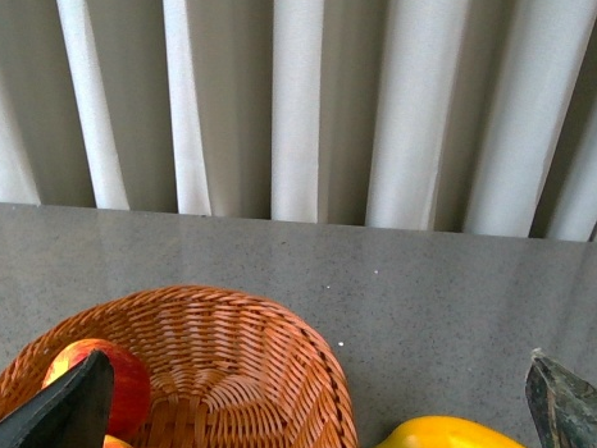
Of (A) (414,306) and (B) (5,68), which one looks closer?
(A) (414,306)

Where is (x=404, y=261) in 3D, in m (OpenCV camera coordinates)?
(0.127, 0.046, 0.625)

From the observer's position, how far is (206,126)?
634 mm

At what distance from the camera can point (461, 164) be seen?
2.259 feet

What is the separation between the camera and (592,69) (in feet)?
1.991

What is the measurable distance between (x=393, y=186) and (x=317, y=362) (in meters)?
0.370

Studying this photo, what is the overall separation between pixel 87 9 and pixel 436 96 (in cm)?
40.4

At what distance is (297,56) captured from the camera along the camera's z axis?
0.595m

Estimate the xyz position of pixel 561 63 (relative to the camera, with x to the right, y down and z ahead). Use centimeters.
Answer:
(28.2, -17.2, 57.6)

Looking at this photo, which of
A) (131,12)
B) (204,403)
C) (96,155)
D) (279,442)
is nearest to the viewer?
(279,442)

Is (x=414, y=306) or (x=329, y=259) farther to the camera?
(x=329, y=259)

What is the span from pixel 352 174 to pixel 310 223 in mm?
88

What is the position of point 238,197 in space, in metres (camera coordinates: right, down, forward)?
(-0.083, -0.036, 0.715)

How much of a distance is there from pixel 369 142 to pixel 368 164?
0.103 ft

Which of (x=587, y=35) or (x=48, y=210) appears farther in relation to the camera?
(x=48, y=210)

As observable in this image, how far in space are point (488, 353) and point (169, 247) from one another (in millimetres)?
383

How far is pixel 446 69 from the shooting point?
0.586m

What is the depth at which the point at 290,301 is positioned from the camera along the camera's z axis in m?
0.538

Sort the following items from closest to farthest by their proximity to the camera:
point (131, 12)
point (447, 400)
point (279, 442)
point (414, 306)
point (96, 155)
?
point (279, 442)
point (447, 400)
point (414, 306)
point (131, 12)
point (96, 155)

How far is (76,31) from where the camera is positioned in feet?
1.930

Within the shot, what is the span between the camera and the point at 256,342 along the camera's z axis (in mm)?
403

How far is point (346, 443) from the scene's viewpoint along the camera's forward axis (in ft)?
0.947

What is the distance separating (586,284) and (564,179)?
0.492 feet
